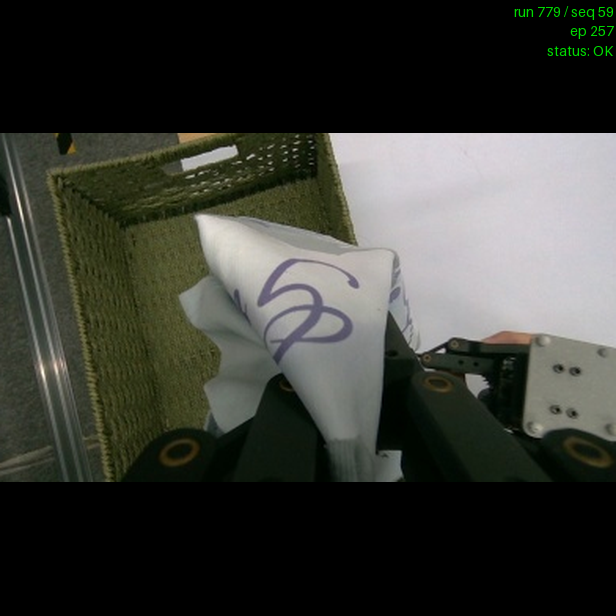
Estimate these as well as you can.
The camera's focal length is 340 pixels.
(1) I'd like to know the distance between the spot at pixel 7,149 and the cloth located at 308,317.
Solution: about 1.532 meters
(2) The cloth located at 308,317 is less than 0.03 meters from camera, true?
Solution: no
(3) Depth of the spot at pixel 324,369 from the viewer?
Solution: about 0.071 meters
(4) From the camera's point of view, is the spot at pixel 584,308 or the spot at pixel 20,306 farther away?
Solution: the spot at pixel 20,306
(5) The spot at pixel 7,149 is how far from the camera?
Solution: about 1.127 meters
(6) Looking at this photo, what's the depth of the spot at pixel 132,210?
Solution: about 0.396 meters
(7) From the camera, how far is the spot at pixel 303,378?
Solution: about 0.071 meters
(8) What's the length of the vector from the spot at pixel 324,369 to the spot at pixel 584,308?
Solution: about 0.480 meters
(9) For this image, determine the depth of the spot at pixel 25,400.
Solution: about 1.111 meters
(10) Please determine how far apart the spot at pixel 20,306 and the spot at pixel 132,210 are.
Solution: about 1.028 meters
